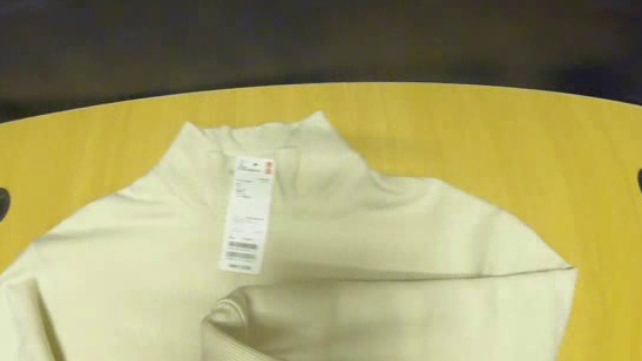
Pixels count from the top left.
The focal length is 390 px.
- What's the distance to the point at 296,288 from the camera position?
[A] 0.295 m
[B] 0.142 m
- A
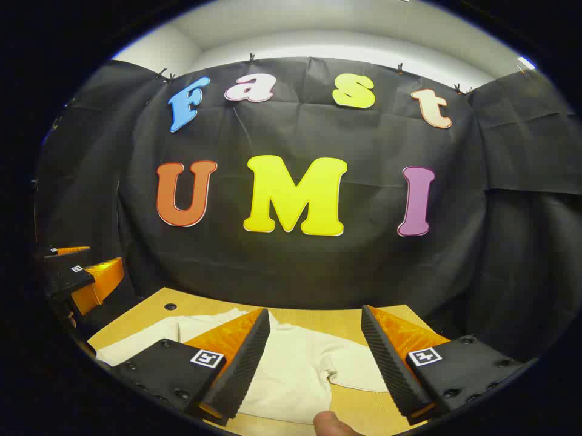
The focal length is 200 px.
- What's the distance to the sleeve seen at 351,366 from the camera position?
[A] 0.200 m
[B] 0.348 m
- B
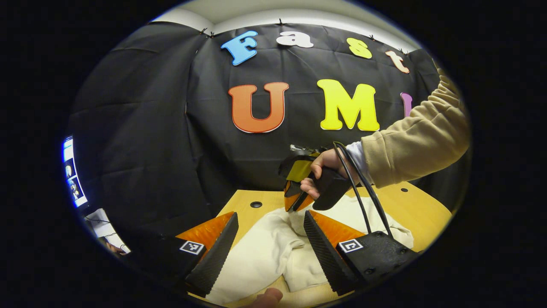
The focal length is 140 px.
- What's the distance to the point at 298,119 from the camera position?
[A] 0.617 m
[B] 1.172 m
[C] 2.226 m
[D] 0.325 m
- A
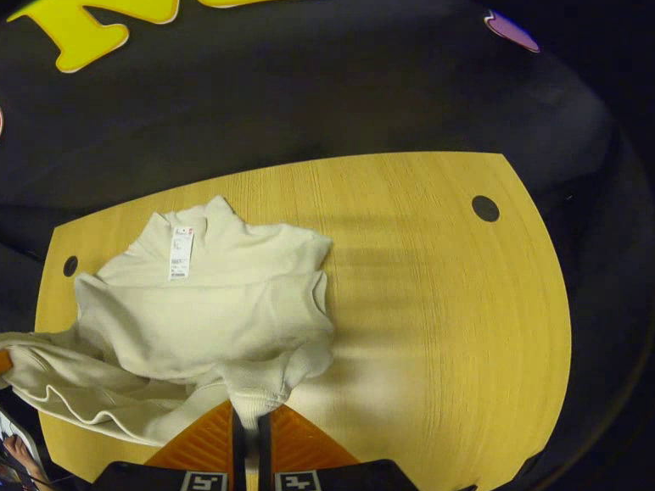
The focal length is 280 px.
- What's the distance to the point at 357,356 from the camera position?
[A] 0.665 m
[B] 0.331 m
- B
